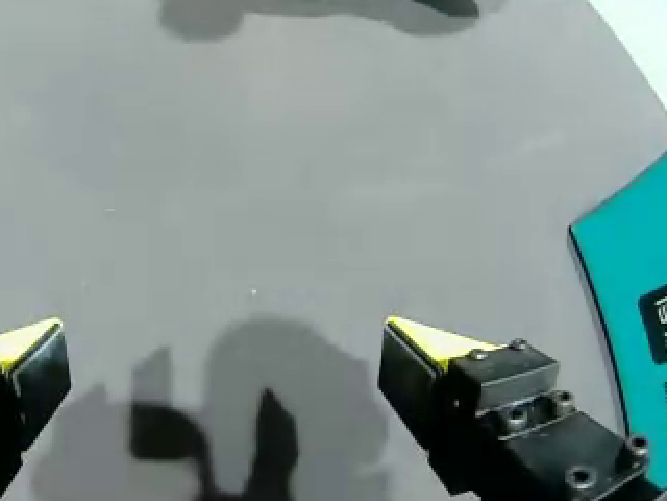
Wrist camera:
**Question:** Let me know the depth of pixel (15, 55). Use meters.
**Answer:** 0.255

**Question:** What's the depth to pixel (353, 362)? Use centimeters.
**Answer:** 25.5

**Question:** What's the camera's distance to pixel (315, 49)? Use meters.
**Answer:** 0.332

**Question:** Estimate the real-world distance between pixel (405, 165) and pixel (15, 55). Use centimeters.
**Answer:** 31.7

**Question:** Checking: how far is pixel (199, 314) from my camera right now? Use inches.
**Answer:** 9.4

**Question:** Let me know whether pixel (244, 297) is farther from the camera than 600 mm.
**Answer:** nope

